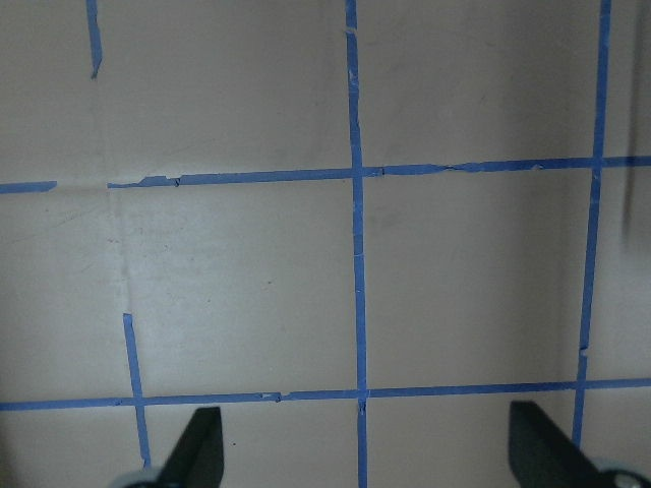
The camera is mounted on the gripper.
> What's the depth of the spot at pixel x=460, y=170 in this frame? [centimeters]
Close to 46.0 cm.
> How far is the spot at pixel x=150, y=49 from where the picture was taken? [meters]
Roughly 0.447 m from the viewpoint.
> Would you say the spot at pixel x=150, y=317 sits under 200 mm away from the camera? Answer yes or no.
no
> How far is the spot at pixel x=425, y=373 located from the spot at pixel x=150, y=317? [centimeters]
Around 29.1 cm, point to point.
